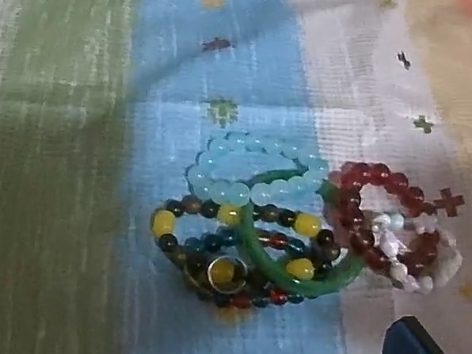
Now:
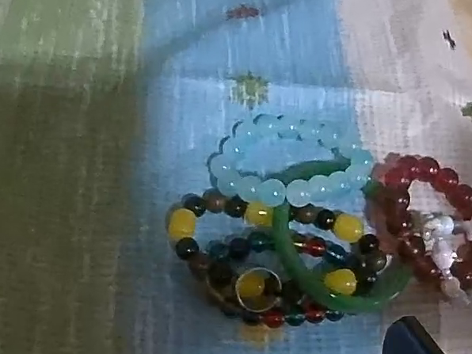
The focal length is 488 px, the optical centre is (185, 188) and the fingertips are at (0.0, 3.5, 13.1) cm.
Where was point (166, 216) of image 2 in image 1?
[151, 217]
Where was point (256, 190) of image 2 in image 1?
[226, 193]
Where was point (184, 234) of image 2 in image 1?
[166, 230]
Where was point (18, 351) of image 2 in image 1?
[26, 327]
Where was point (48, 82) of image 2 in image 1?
[50, 107]
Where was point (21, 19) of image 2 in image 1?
[25, 53]
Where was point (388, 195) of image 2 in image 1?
[342, 196]
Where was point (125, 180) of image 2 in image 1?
[116, 188]
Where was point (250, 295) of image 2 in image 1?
[221, 280]
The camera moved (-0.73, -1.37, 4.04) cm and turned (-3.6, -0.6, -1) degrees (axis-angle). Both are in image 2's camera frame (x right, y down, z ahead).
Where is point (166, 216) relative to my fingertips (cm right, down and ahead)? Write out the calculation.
In image 1: (151, 217)
Lens distortion: small
With the camera's turn undone = (151, 217) rotated by (3.6, 0.6, 1) degrees = (156, 186)
Parallax in y = 186 - 216 = -30 px
Pixels from centre = 186 - 188 = -2 px
Depth = (focal length * move down - pixels from centre * move ahead) / parallax = (488 * (-1.37) - (-2) * 4.04) / (-30) = (-668.56 - (-8.08)) / (-30) = -660.48 / (-30) = 22.0 cm
Right of the camera = (x - centre x) * depth / focal length = (166 - 185) * 22.0 / 488 = -0.9 cm
Down from the camera = (y - centre y) * depth / focal length = (216 - 188) * 22.0 / 488 = 1.3 cm
From the fingertips = (right, down, depth) - fingertips = (-0.9, 1.3, 22.0) - (0.0, 3.5, 13.1) = (-0.9, -2.2, 8.9) cm
If I closed now, would that point be between the fingertips? no
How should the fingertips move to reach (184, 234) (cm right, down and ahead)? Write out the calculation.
In image 1: (166, 230)
Lens distortion: small
With the camera's turn undone = (166, 230) rotated by (3.6, 0.6, 1) degrees = (171, 199)
Parallax in y = 199 - 234 = -35 px
Pixels from centre = 199 - 188 = 11 px
Depth = (focal length * move down - pixels from centre * move ahead) / parallax = (488 * (-1.37) - 11 * 4.04) / (-35) = (-668.56 - 44.44) / (-35) = -713 / (-35) = 20.4 cm
Right of the camera = (x - centre x) * depth / focal length = (184 - 185) * 20.4 / 488 = 0.0 cm
Down from the camera = (y - centre y) * depth / focal length = (234 - 188) * 20.4 / 488 = 1.9 cm
From the fingertips = (right, down, depth) - fingertips = (0.0, 1.9, 20.4) - (0.0, 3.5, 13.1) = (0.0, -1.6, 7.3) cm
If I closed now, would that point be between the fingertips? no
